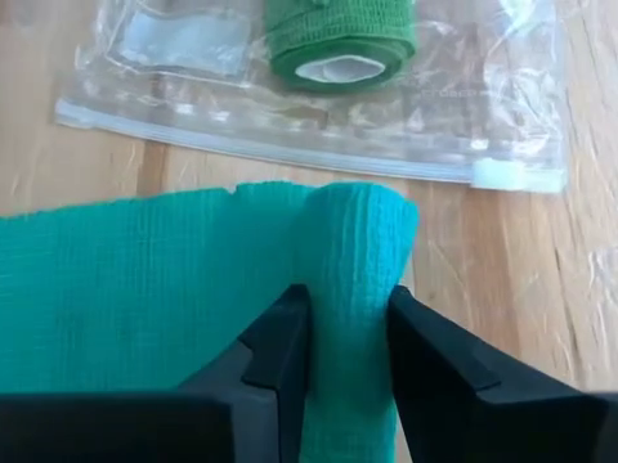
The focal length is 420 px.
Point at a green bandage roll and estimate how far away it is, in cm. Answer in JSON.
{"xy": [339, 37], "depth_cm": 12.4}
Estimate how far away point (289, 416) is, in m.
0.071
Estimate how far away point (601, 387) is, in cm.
10.8
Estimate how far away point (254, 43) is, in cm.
13.1
